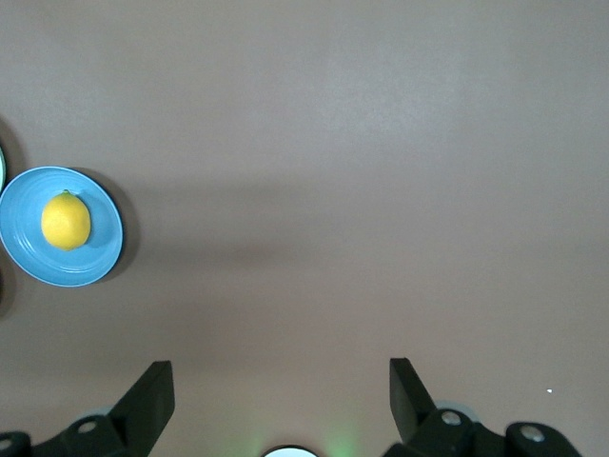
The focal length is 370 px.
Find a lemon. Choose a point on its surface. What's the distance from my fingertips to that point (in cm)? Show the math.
Where the fingertips would meet: at (282, 364), depth ≈ 16.4 cm
Lemon: at (67, 219), depth ≈ 54.5 cm
Ahead = object depth − fingertip depth = 54.5 − 16.4 = 38.1 cm
Right of the fingertips ≈ -34.7 cm
Down from the fingertips ≈ -7.6 cm
Total distance = √(ahead² + right² + down²) = √(38.1² + (-34.7)² + (-7.6)²) = 52.1 cm
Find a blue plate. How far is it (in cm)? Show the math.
Position in the image: (83, 266)
Edge pixels: (61, 168), (61, 286)
Apparent size = 286 − 168 = 118 px
Real size ≈ 19.6 cm
Depth = focal length × real size / apparent size = 370 × 19.6 / 118 = 61.5 cm
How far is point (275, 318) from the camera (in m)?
0.644
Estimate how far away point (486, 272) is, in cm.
62.0
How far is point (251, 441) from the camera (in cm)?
70.8
